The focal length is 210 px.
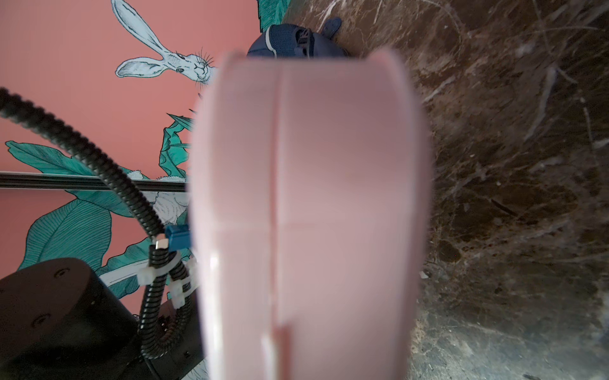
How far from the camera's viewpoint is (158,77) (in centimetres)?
50.0

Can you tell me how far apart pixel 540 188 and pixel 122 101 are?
0.749 meters

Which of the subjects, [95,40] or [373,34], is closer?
[373,34]

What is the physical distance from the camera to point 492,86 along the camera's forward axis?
15.3cm

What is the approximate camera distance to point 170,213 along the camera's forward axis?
0.847 metres

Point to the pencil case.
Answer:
(310,197)

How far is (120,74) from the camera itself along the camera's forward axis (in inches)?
18.83

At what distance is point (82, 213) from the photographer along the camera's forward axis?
2.325ft

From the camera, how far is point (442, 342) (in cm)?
17.7

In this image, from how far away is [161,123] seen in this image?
615 millimetres

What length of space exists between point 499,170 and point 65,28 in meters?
0.676

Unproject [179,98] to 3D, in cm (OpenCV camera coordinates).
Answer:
(-31.9, -23.6, 55.8)

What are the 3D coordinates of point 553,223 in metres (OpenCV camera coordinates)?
(0.152, 0.016, 0.128)

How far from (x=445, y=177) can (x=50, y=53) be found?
2.301 feet

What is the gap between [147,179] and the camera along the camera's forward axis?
822 mm

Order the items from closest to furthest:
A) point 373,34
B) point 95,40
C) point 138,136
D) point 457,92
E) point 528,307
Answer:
point 528,307 < point 457,92 < point 373,34 < point 95,40 < point 138,136

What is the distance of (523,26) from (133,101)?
0.707 meters

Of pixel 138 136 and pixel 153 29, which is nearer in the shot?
pixel 153 29
